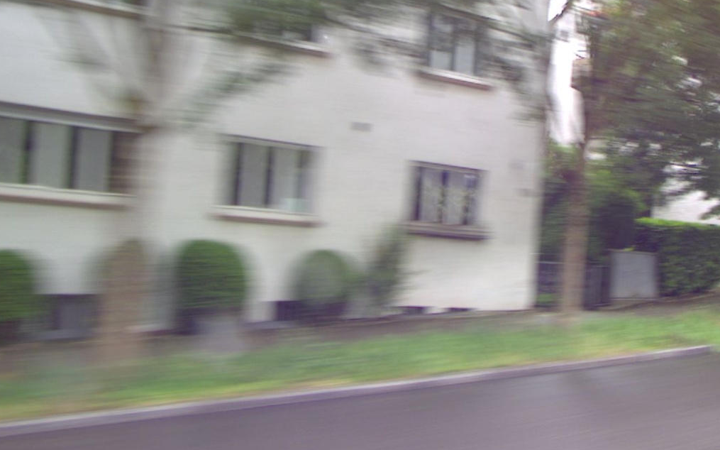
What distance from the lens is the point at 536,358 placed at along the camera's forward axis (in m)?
8.88

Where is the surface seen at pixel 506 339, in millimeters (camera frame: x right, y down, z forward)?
(2109, 1586, 9858)

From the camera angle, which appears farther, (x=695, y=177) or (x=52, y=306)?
(x=695, y=177)

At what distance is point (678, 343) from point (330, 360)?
5489 millimetres

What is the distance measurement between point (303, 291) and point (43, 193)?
4.19 metres

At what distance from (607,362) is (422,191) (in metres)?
7.33

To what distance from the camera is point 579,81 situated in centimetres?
1066

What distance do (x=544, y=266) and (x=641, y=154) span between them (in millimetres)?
3092

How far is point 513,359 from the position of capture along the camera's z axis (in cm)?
868

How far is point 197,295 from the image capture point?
11218 mm

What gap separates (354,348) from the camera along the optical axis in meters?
8.99

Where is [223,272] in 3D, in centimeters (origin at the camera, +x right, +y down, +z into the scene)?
(-212, 72, 1121)

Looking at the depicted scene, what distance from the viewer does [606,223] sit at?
16.6 m

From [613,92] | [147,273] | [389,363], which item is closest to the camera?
[389,363]

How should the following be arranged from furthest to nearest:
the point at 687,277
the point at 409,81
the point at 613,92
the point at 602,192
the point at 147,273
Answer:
the point at 687,277 → the point at 602,192 → the point at 409,81 → the point at 613,92 → the point at 147,273

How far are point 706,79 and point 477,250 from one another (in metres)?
5.28

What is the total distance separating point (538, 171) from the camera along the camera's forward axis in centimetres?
1781

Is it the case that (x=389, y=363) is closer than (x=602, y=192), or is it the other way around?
(x=389, y=363)

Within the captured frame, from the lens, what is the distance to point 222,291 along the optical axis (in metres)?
11.2

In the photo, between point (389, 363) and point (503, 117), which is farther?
point (503, 117)

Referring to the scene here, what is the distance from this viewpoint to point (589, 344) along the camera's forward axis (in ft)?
31.3

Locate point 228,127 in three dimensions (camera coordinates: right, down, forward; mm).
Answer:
(-2188, -1581, 12117)

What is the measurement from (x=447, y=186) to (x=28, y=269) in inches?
292
